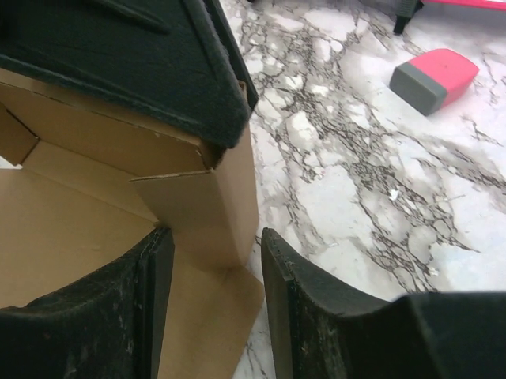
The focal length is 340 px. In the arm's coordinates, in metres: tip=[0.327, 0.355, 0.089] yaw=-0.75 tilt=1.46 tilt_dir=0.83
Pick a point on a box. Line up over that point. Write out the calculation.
Box: at (118, 175)
Going straight down, the gripper lands at: (216, 234)
Offset right in the picture ≈ -0.085 m
Offset up in the picture ≈ 0.089 m
Picture right, in the arm's axes = (cos(yaw), sin(yaw)) = (cos(-0.75), sin(-0.75)) = (0.732, -0.682)
Picture up, in the arm's axes = (-sin(yaw), cos(yaw)) = (0.682, 0.732)
Move = offset right × picture right + offset up × picture up = -0.085 × (0.732, -0.682) + 0.089 × (0.682, 0.732) = (-0.002, 0.123) m
New position = tip + move = (0.327, 0.355) + (-0.002, 0.123) = (0.325, 0.478) m
Length of the move = √((-0.002)² + 0.123²) = 0.123 m
Already lined up (within 0.02 m)? 0.123 ≥ 0.02, so no
